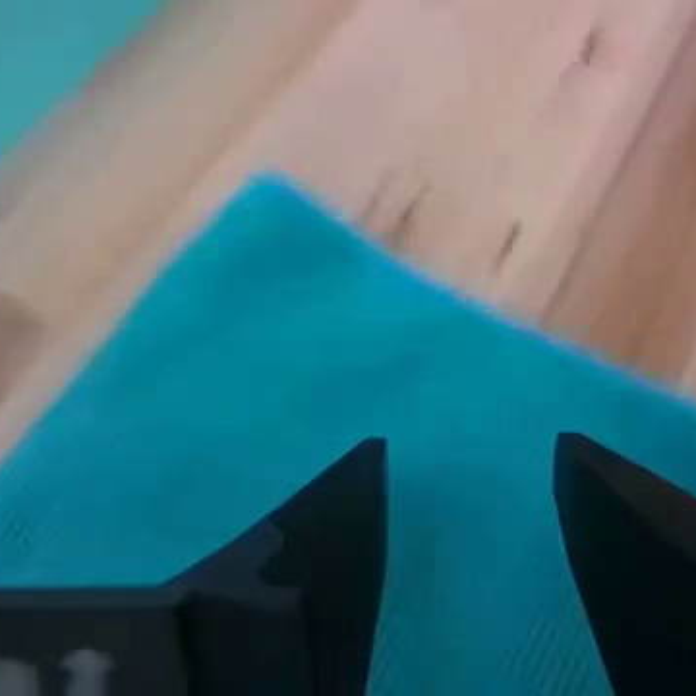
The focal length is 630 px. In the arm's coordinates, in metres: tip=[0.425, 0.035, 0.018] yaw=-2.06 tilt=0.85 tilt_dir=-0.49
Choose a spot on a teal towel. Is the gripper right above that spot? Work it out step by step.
Teal towel: at (290, 348)
Going straight down, the gripper lands at: (459, 497)
Gap right in the image ≈ -0.038 m
Gap up in the image ≈ 0.034 m
Image right, in the arm's axes = (cos(yaw), sin(yaw)) = (cos(-2.06), sin(-2.06)) = (-0.470, -0.883)
Image up, in the arm's axes = (-sin(yaw), cos(yaw)) = (0.883, -0.470)
Move = gap right × image right + gap up × image up = -0.038 × (-0.470, -0.883) + 0.034 × (0.883, -0.470) = (0.048, 0.018) m
New position = tip + move = (0.425, 0.035) + (0.048, 0.018) = (0.473, 0.053) m
Length of the move = √(0.048² + 0.018²) = 0.051 m
Lined up (within 0.02 m)? 0.051 ≥ 0.02, so no
